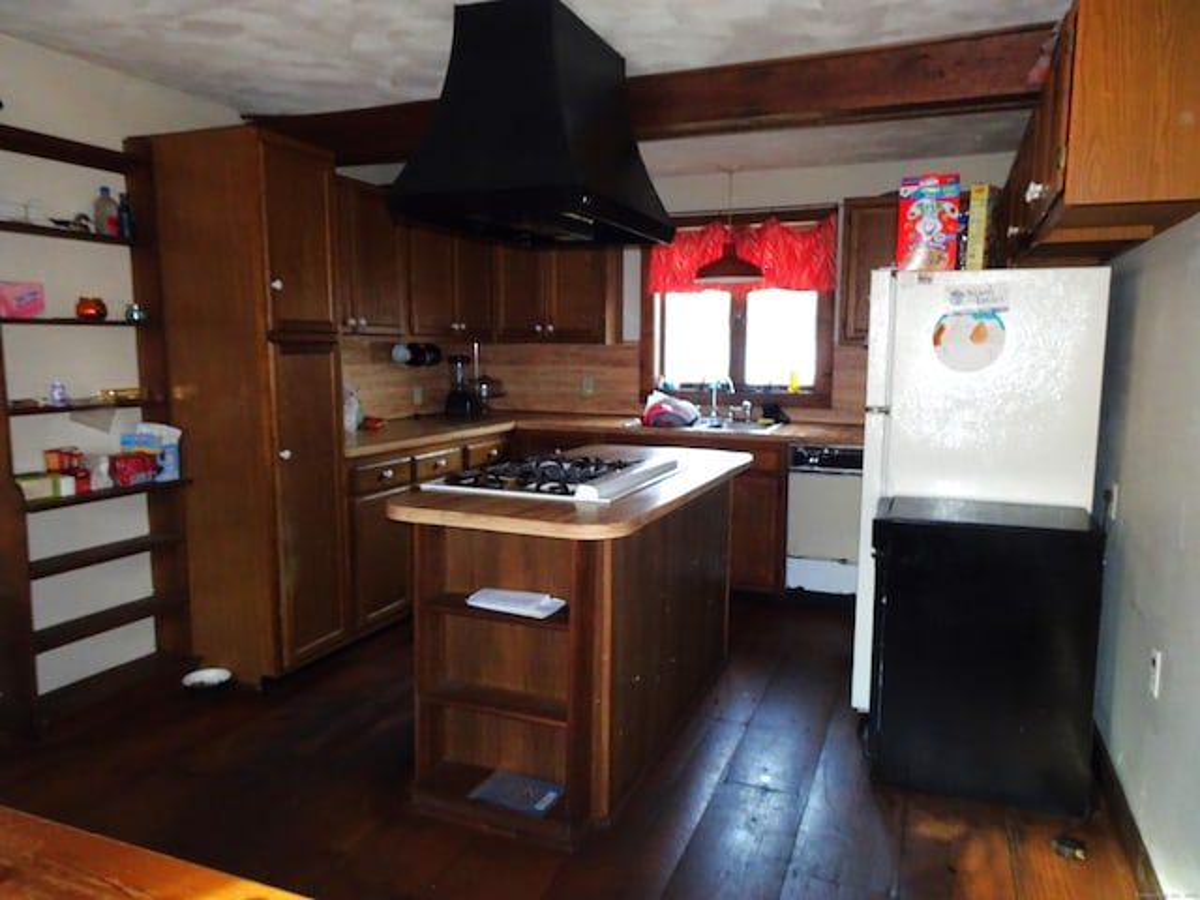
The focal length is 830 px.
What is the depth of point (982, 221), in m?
2.754
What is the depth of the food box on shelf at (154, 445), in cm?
317.8
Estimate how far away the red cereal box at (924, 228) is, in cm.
274.8
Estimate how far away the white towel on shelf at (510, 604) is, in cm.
232.8
